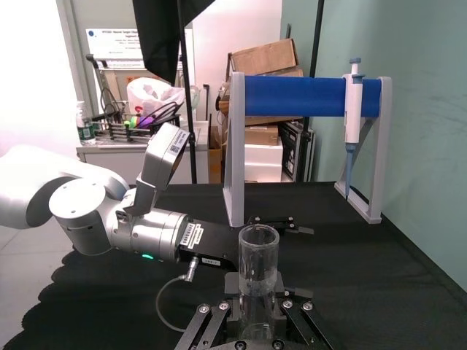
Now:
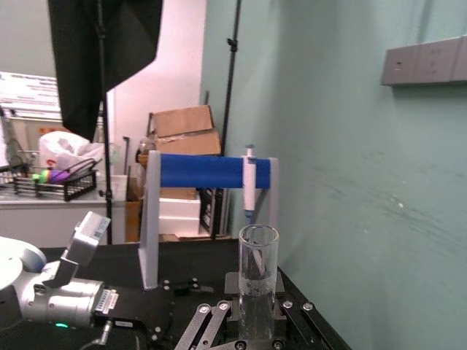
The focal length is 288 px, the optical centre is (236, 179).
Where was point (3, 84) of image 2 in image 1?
[95, 41]
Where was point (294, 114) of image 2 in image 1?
[405, 30]
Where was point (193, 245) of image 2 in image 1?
[279, 187]
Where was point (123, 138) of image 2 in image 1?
[203, 85]
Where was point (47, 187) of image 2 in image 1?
[136, 132]
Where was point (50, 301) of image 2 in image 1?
[134, 230]
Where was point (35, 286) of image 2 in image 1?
[117, 212]
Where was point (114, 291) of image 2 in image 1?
[198, 225]
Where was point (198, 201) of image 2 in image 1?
[280, 147]
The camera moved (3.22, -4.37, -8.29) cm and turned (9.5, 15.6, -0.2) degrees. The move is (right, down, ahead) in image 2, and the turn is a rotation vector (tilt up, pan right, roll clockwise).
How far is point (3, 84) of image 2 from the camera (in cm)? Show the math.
Same point in image 1: (95, 41)
Lens distortion: small
Corrected for the turn = (95, 41) rotated by (-9.5, -15.6, 0.2) degrees = (-4, 75)
Parallax in y = 75 - 84 = -9 px, too small to triangulate
Depth: about 229.7 cm
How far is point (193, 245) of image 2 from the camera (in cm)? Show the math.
Same point in image 1: (279, 187)
Lens distortion: small
Corrected for the turn = (279, 187) rotated by (-9.5, -15.6, 0.2) degrees = (200, 236)
Parallax in y = 236 - 245 = -9 px, too small to triangulate
Depth: about 79.6 cm
